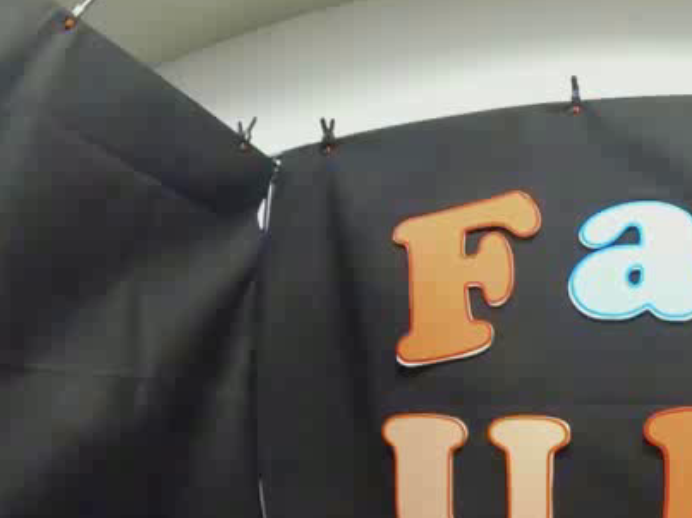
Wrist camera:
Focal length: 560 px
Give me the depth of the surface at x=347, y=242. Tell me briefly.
It's 1.183 m away.

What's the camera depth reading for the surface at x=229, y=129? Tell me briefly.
That's 1.308 m.

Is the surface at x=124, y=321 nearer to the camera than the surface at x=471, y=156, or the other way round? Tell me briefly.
Closer: the surface at x=124, y=321

